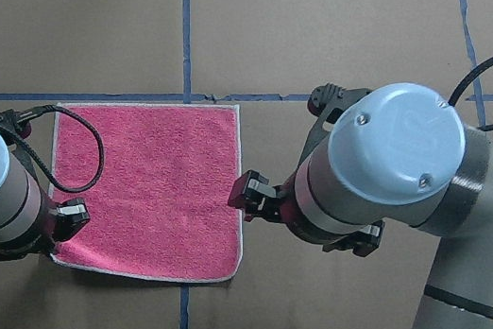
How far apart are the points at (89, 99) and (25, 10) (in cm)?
17.0
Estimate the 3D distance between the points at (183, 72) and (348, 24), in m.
0.247
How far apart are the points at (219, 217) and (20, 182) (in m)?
0.335
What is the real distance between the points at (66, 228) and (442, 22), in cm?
60.5
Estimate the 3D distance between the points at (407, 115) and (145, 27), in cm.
58.4
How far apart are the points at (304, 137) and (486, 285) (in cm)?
46.1
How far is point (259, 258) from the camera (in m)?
0.820
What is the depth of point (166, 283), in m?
0.808
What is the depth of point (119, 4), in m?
0.946
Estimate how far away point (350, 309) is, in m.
0.796
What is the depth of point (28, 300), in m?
0.798
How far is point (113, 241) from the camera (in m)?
0.820
